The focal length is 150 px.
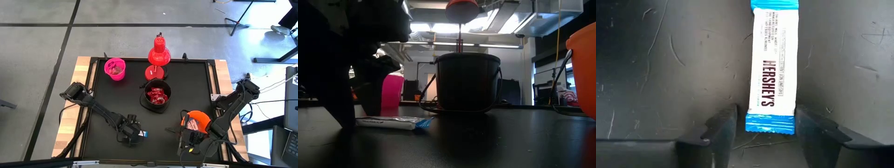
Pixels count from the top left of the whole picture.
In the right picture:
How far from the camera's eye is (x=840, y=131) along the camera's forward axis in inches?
2.56

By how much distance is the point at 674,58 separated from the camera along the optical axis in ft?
0.350

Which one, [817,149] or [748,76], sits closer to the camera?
[817,149]

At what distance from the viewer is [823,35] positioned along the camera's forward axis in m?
0.102

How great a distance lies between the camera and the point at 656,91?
0.352 feet

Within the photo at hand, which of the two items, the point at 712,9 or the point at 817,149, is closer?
the point at 817,149

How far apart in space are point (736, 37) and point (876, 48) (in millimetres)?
95

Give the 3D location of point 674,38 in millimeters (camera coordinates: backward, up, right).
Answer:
(-107, 33, -51)

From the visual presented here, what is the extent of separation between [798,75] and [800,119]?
0.030 m

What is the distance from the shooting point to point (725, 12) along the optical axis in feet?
0.344

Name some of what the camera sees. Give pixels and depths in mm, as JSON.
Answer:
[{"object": "candy", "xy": [773, 68], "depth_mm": 99}]

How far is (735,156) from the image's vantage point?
0.344 feet

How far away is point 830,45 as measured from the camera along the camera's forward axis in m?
0.102

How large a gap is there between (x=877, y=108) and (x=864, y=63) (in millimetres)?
32

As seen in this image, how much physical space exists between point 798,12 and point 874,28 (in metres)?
0.054

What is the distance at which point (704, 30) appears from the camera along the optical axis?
10.6 cm

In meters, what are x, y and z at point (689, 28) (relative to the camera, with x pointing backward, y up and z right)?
(-0.106, 0.040, -0.040)
